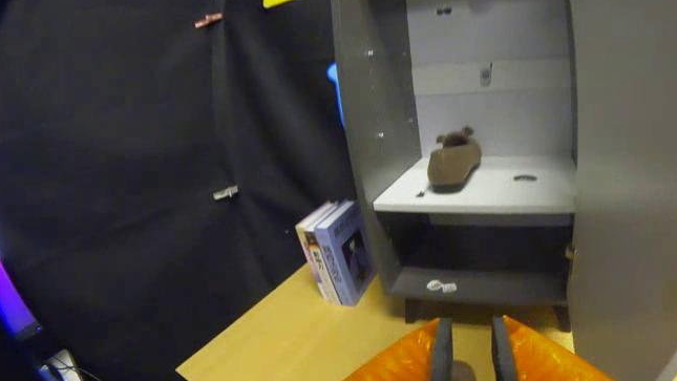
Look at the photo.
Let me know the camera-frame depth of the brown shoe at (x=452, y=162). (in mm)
Around 523mm
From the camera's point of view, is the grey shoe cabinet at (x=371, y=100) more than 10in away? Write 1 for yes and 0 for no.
1
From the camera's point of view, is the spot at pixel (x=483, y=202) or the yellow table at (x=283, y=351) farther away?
The yellow table at (x=283, y=351)
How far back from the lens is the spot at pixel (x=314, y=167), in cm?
Around 103.2cm
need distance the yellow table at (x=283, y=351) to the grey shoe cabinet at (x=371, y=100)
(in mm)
Around 613mm
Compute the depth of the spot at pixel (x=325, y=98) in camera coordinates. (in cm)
Around 93.9cm
